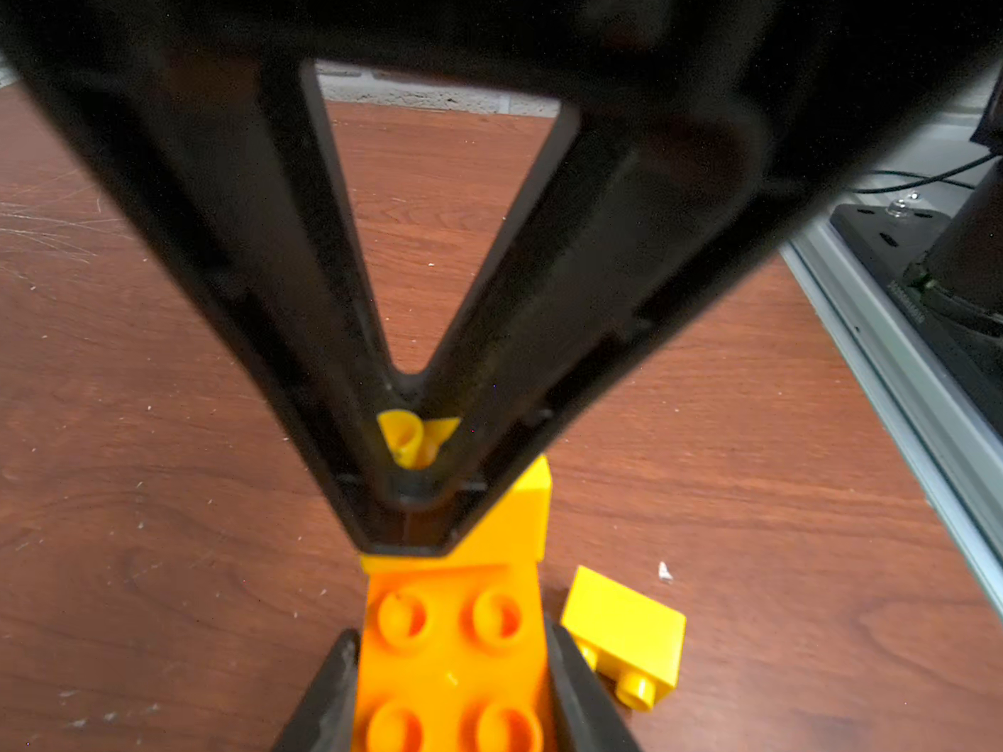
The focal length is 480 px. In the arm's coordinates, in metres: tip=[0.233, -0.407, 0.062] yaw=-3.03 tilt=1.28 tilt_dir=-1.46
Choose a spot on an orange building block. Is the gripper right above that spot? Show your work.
Orange building block: pixel (454, 693)
Spot straight below the gripper: (456, 642)
Offset right in the picture ≈ -0.001 m
Offset up in the picture ≈ -0.010 m
Picture right, in the arm's axes = (cos(yaw), sin(yaw)) = (cos(-3.03), sin(-3.03)) = (-0.994, -0.111)
Picture up, in the arm's axes = (-sin(yaw), cos(yaw)) = (0.111, -0.994)
Move = offset right × picture right + offset up × picture up = -0.001 × (-0.994, -0.111) + (-0.010) × (0.111, -0.994) = (0.000, 0.010) m
Target = tip + move = (0.233, -0.407) + (0.000, 0.010) = (0.233, -0.397) m
Distance to move = √(0.000² + 0.010²) = 0.010 m
Lined up (within 0.02 m)? 0.010 < 0.02, so yes
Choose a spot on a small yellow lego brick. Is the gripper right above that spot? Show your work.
Small yellow lego brick: pixel (624, 628)
Spot straight below the gripper: (456, 642)
Offset right in the picture ≈ 0.045 m
Offset up in the picture ≈ 0.015 m
Picture right, in the arm's axes = (cos(yaw), sin(yaw)) = (cos(-3.03), sin(-3.03)) = (-0.994, -0.111)
Picture up, in the arm's axes = (-sin(yaw), cos(yaw)) = (0.111, -0.994)
Move = offset right × picture right + offset up × picture up = 0.045 × (-0.994, -0.111) + 0.015 × (0.111, -0.994) = (-0.043, -0.020) m
Target = tip + move = (0.233, -0.407) + (-0.043, -0.020) = (0.190, -0.427) m
Distance to move = √((-0.043)² + (-0.020)²) = 0.047 m
Lined up (within 0.02 m)? 0.047 ≥ 0.02, so no
